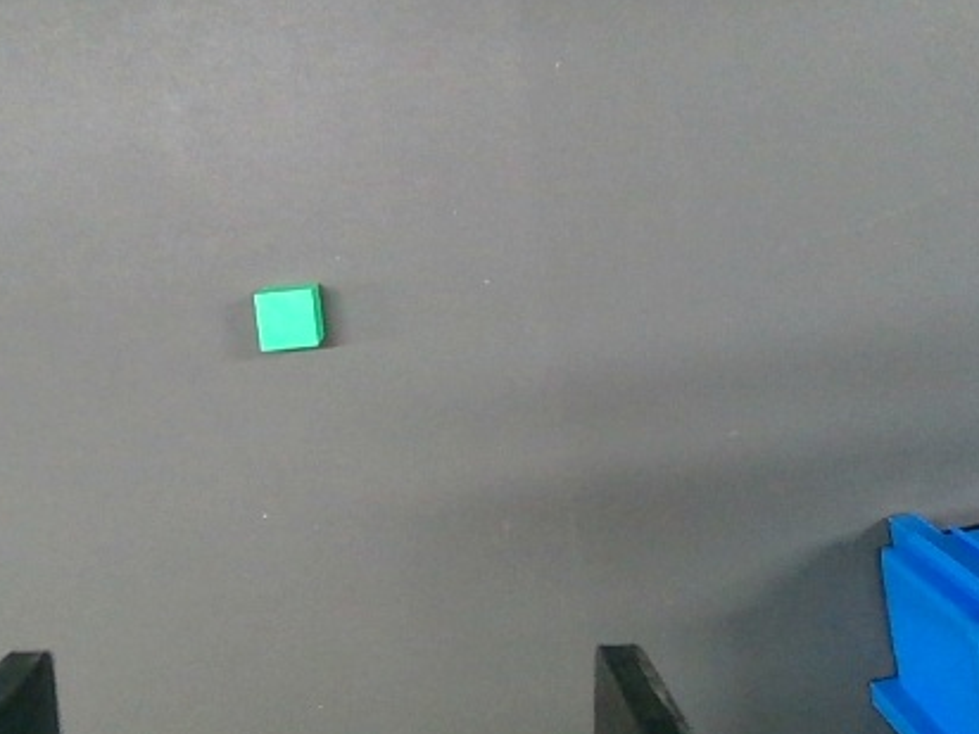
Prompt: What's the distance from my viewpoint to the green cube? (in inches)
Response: 22.4

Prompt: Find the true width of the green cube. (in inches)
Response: 1.6

